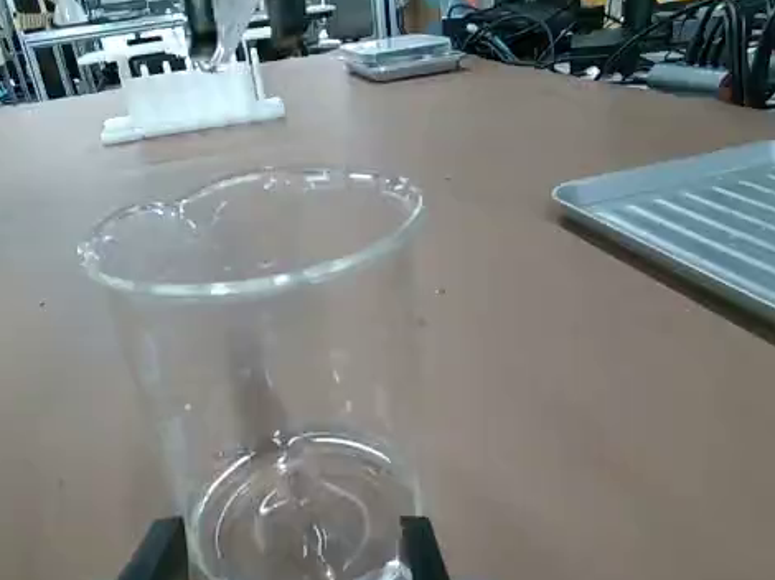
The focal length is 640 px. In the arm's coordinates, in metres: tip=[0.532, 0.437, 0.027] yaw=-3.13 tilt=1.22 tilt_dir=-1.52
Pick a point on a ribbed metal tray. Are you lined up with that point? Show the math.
Ribbed metal tray: pixel (742, 229)
Spot straight below the gripper: (304, 578)
Error right in the image ≈ 0.220 m
Error up in the image ≈ 0.198 m
Image right, in the arm's axes = (cos(yaw), sin(yaw)) = (cos(-3.13), sin(-3.13)) = (-1.000, -0.012)
Image up, in the arm's axes = (-sin(yaw), cos(yaw)) = (0.012, -1.000)
Move = error right × image right + error up × image up = 0.220 × (-1.000, -0.012) + 0.198 × (0.012, -1.000) = (-0.218, -0.201) m
Target = tip + move = (0.532, 0.437) + (-0.218, -0.201) = (0.314, 0.236) m
Distance to move = √((-0.218)² + (-0.201)²) = 0.297 m
Lined up (within 0.02 m)? 0.297 ≥ 0.02, so no
